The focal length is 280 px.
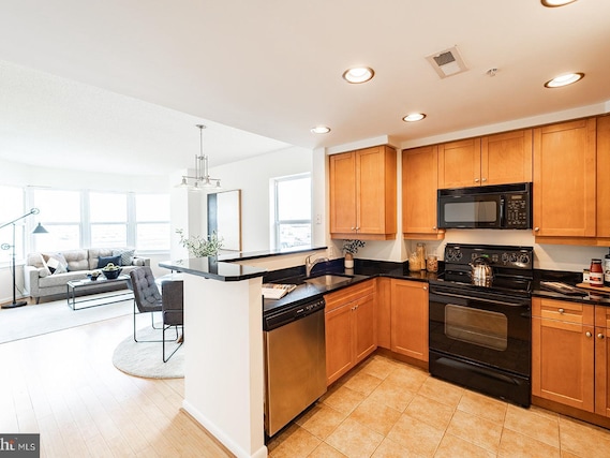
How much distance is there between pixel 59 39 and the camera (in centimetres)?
139

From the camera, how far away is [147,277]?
3722mm

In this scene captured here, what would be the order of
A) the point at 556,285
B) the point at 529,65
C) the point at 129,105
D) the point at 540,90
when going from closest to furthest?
the point at 529,65, the point at 540,90, the point at 556,285, the point at 129,105

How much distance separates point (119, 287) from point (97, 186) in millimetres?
2699

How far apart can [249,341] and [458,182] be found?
2.56 meters

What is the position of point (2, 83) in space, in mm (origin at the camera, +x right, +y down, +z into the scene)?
(-2741, -1324, 2597)

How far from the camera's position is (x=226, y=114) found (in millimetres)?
2353

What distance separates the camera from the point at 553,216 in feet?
7.98

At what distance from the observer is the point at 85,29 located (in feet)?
4.34

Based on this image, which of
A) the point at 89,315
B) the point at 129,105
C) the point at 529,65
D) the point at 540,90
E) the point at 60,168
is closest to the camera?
the point at 529,65

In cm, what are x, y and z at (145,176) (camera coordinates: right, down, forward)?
(-423, -139, 754)

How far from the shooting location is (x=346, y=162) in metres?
3.34

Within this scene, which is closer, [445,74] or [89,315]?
[445,74]

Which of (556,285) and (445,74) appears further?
(556,285)

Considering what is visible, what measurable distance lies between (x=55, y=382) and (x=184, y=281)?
1820 mm

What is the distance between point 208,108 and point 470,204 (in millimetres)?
2601

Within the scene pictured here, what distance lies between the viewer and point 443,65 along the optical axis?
1.66m

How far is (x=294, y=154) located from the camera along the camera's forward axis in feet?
15.1

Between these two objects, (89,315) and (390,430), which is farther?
(89,315)

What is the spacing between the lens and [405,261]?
3.34 metres

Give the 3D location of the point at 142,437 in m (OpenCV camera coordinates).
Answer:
(-1.15, 1.47, 2.01)

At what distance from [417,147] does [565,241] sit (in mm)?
1618

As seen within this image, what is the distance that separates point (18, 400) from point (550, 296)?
4423 mm
